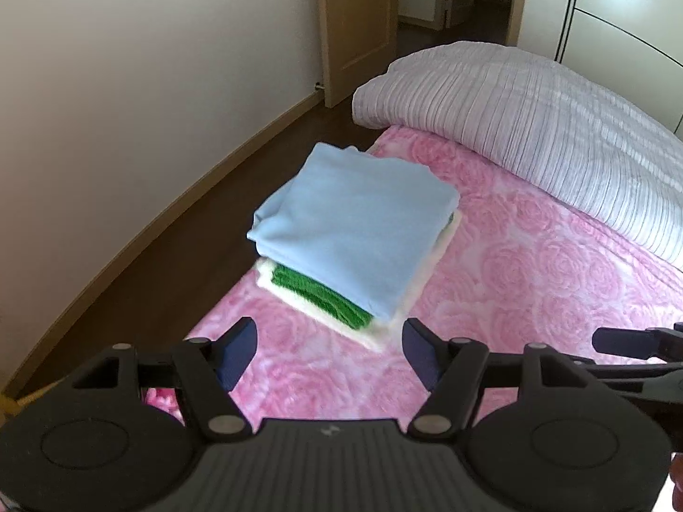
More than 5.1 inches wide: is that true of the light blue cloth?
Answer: yes
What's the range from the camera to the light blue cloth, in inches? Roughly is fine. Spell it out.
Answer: twenty inches
